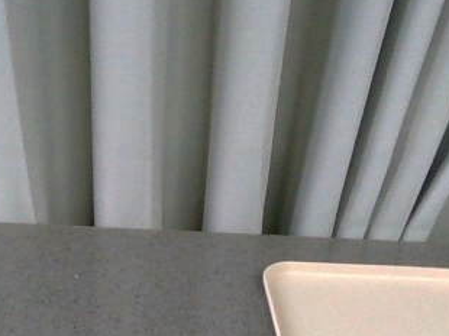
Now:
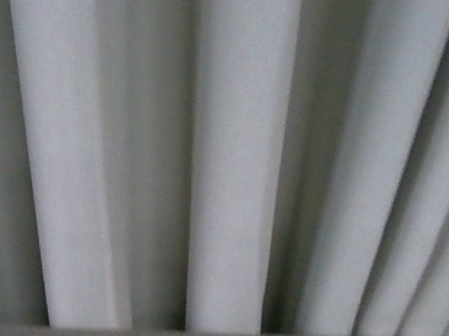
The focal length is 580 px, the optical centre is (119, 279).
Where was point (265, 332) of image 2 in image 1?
[265, 237]
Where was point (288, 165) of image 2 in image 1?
[285, 95]
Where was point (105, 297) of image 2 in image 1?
[144, 198]
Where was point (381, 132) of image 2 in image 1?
[351, 64]
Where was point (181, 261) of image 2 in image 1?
[202, 173]
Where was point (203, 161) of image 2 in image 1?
[223, 88]
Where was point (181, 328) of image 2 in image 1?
[200, 232]
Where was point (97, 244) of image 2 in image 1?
[142, 152]
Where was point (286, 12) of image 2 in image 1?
out of view
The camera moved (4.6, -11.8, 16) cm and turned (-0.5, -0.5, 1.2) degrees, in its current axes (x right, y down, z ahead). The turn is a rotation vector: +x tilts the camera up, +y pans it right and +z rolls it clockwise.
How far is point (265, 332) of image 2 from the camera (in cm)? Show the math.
Match in image 1: (265, 237)
Lens distortion: small
Without the rotation = (265, 237) rotated by (0.5, 0.5, -1.2) degrees = (270, 229)
Parallax in y = 229 − 332 = -103 px
Pixels from centre = 229 − 279 = -50 px
Depth = (focal length × move down − pixels from centre × move ahead) / parallax = (580 × (-11.8) − (-50) × 16) / (-103) = (-6844 − (-800)) / (-103) = -6044 / (-103) = 58.7 cm
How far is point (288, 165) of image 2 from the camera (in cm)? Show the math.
Match in image 1: (285, 95)
Lens distortion: small
Without the rotation = (285, 95) rotated by (0.5, 0.5, -1.2) degrees = (287, 85)
Parallax in y = 85 − 165 = -80 px
Pixels from centre = 85 − 279 = -194 px
Depth = (focal length × move down − pixels from centre × move ahead) / parallax = (580 × (-11.8) − (-194) × 16) / (-80) = (-6844 − (-3104)) / (-80) = -3740 / (-80) = 46.8 cm
